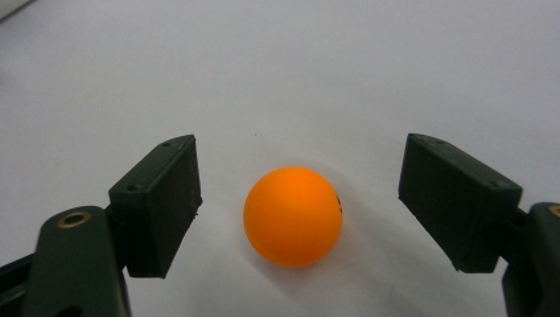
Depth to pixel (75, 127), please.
19.6 centimetres from the camera.
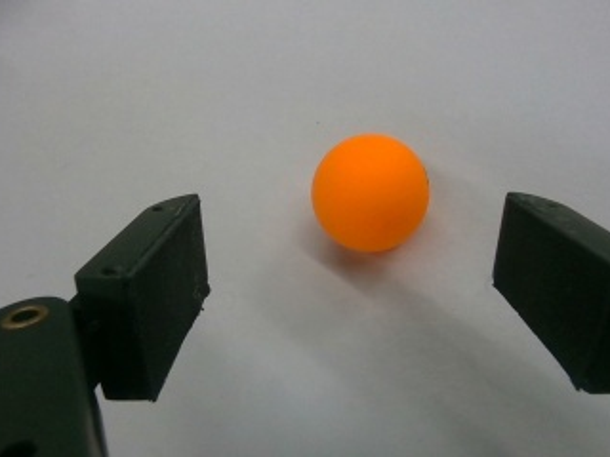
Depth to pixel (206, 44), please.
24.0 centimetres from the camera.
